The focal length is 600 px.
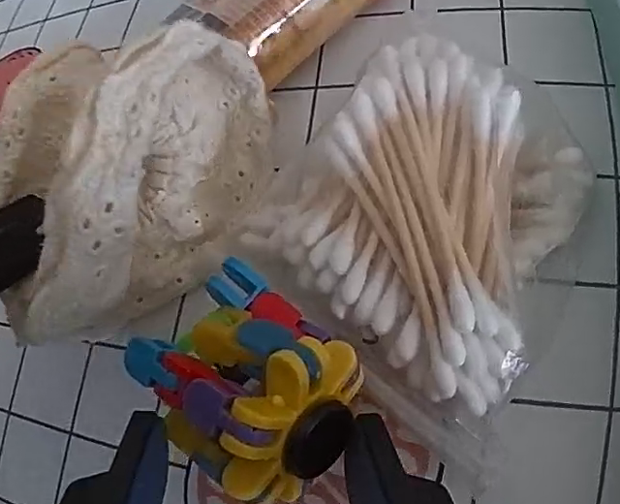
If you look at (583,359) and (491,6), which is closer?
(583,359)

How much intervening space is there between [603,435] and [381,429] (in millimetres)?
54

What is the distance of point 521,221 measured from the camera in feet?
0.440

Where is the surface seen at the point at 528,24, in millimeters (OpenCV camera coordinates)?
(67, -68, 162)

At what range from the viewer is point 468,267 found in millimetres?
119

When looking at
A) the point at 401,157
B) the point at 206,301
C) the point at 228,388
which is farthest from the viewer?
the point at 206,301

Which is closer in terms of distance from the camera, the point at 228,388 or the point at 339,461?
the point at 228,388

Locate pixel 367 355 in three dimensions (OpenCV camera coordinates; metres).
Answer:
(0.012, 0.022, 0.124)

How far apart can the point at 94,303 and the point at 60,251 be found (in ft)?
0.050

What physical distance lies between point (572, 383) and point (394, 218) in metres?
0.056

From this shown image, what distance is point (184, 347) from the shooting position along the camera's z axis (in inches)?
4.73

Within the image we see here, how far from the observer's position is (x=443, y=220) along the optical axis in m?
0.122

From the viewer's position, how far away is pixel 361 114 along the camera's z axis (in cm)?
13.2

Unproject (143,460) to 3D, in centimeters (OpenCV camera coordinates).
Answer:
(-2.8, 3.6, 9.6)

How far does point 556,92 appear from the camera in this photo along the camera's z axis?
0.152m

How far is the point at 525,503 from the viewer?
0.389 ft

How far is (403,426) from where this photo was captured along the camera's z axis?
12.8 centimetres

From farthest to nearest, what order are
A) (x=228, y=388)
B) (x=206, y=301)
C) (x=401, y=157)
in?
(x=206, y=301), (x=401, y=157), (x=228, y=388)

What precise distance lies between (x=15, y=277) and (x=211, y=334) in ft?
0.167

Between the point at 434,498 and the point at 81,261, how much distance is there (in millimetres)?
89

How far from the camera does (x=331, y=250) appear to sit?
12.8cm

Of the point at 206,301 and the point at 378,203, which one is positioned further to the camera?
the point at 206,301

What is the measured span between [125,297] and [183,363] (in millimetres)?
32
